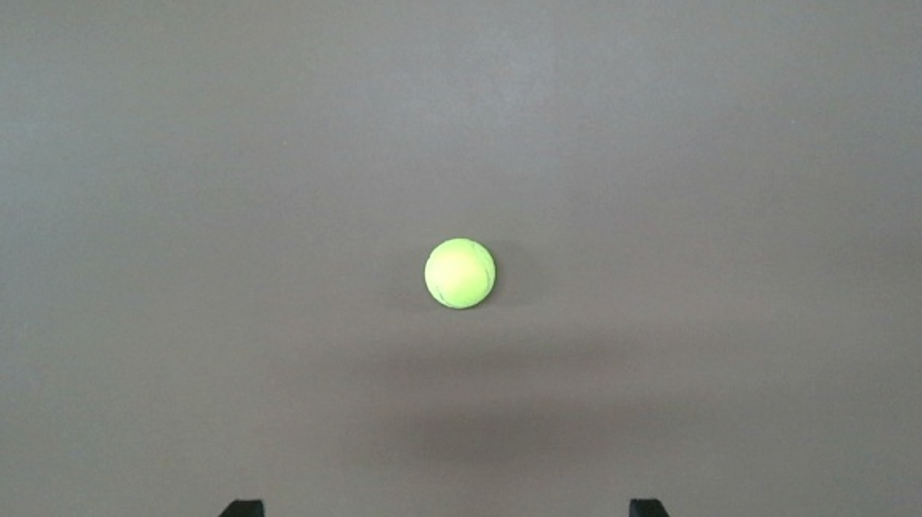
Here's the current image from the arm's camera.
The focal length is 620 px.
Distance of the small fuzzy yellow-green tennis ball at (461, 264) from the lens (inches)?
around 22.5 in
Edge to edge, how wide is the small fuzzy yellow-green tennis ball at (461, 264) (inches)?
around 2.5 in
